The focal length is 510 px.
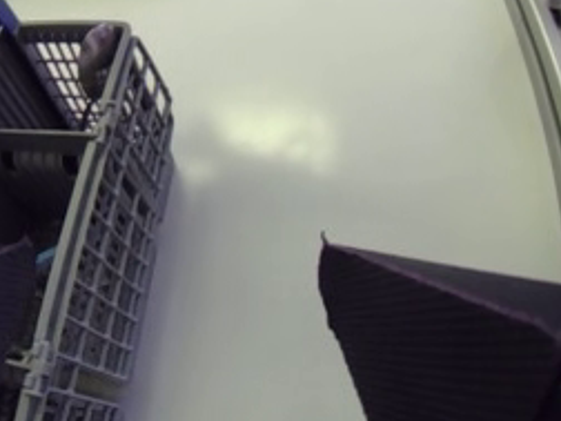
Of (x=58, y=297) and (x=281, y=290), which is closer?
(x=58, y=297)

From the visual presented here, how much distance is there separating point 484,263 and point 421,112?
0.364 feet

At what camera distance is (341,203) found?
12.03 inches

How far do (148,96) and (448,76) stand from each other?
0.715 ft

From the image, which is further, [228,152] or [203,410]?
[228,152]

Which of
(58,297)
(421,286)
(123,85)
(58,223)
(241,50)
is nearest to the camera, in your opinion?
(421,286)

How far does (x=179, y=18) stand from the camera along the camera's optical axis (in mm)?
379

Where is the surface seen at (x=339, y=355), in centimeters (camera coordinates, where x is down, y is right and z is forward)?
(7.9, 3.4, 26.8)

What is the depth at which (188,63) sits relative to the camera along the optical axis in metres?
0.357

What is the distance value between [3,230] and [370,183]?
21.7cm

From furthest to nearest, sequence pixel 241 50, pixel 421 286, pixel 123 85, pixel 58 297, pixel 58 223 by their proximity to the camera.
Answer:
pixel 241 50 > pixel 58 223 > pixel 123 85 > pixel 58 297 > pixel 421 286

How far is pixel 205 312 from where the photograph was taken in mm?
280

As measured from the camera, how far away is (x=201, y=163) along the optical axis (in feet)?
1.054

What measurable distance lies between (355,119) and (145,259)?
0.163 meters

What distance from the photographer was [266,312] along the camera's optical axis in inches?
11.00

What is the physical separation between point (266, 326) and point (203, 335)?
35mm

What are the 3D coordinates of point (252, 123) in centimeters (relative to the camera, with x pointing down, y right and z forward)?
(-5.8, -1.8, 33.2)

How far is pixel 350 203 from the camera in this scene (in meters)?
0.306

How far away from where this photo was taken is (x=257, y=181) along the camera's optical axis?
31.4 centimetres

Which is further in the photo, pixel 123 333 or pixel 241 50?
pixel 241 50

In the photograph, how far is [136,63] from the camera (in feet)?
0.754

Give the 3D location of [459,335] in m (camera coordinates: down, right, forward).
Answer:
(0.017, 0.025, 0.064)

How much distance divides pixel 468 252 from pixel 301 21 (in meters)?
0.213
